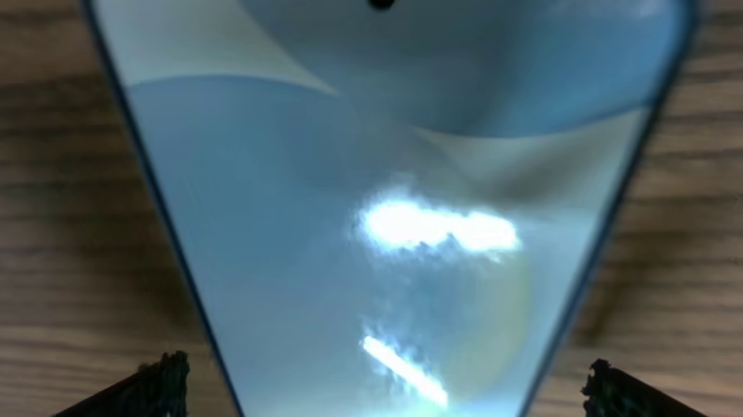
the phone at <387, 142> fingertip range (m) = 0.058
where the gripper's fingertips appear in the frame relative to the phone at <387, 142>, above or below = below
